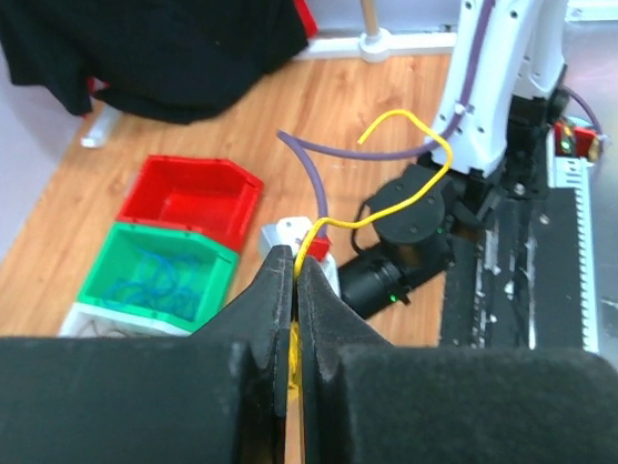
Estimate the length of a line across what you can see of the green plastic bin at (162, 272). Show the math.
Actual size ≈ 12.2 cm
Edges: (143, 319), (177, 230)
Apparent size = sqrt((177 - 143)^2 + (319 - 230)^2) = 95 px
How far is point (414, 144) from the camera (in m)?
0.726
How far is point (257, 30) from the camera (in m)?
0.802
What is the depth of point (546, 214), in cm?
61.3
